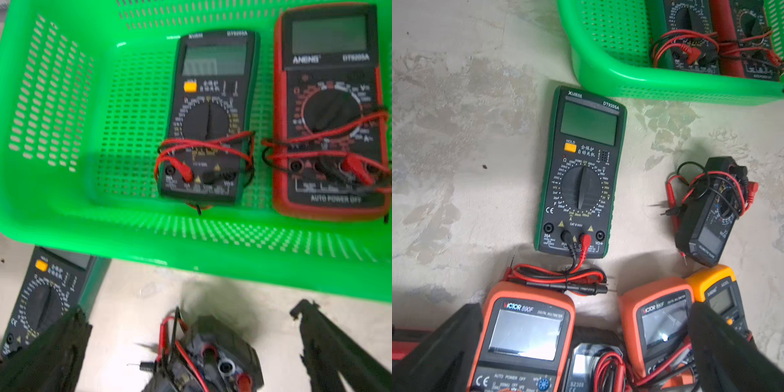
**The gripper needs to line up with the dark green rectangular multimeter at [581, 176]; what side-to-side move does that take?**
left: 0.8 cm

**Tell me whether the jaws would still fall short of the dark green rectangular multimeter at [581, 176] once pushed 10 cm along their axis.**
yes

